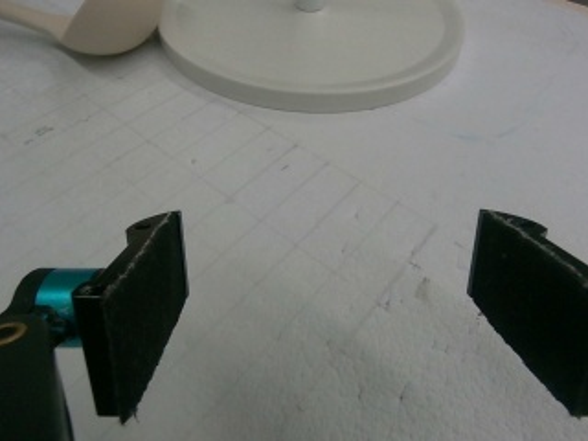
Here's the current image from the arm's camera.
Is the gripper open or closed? It is open.
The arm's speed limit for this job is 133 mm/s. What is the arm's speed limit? 133 mm/s.
The spot at pixel column 579, row 346 and the spot at pixel column 210, row 114: distance in cm? A rough figure will do. 19
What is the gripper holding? Nothing.
Compute the norm of the vector from the spot at pixel column 129, row 272 to the spoon bowl at column 105, row 28. Answer in cm. A rough figure will do. 21
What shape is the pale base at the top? It is a flat, round disc.
Give me the range from the camera to the spoon bowl at column 105, row 28. Answer in cm. A rough figure will do. 23
What is the true 3D distance from the spot at pixel column 454, row 124 to the spot at pixel column 425, row 226 in cm? A rough figure will do. 8
